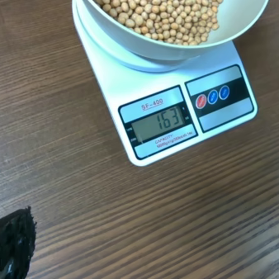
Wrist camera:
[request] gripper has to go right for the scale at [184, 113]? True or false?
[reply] true
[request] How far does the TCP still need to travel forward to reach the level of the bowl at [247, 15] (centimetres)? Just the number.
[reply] 17.1
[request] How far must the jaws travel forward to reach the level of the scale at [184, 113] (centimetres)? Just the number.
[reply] 18.1
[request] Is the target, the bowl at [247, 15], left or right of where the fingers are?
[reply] right
